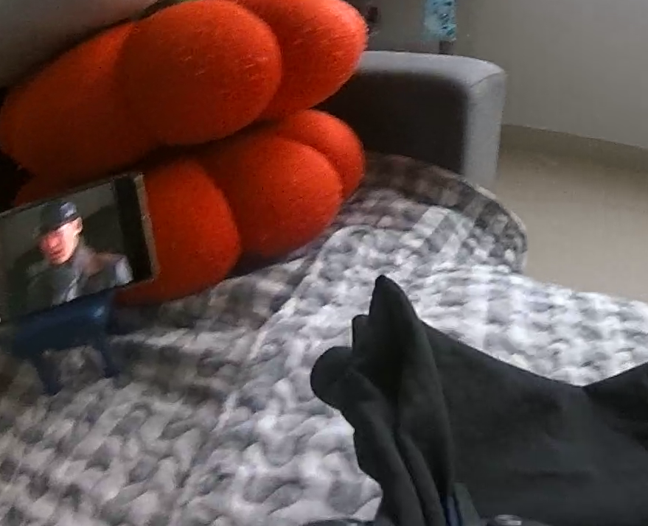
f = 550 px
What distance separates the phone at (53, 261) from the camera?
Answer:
0.356 m
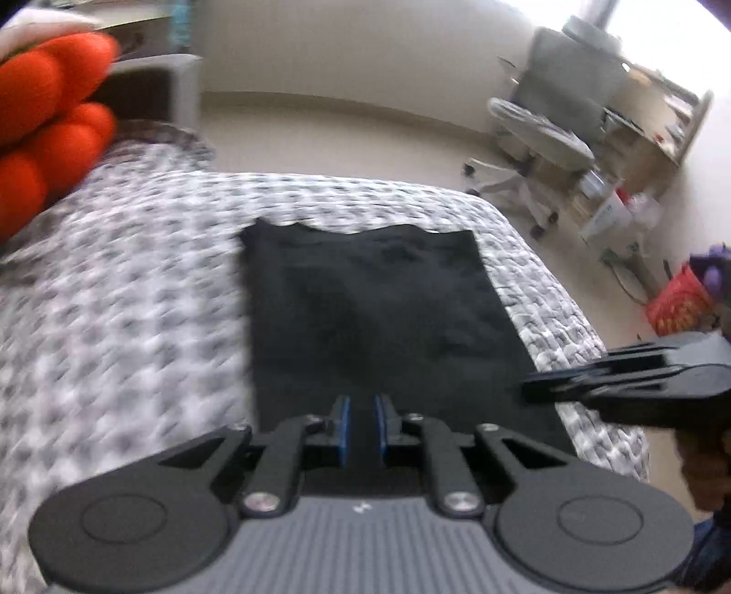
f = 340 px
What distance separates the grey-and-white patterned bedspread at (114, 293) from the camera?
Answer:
0.238 m
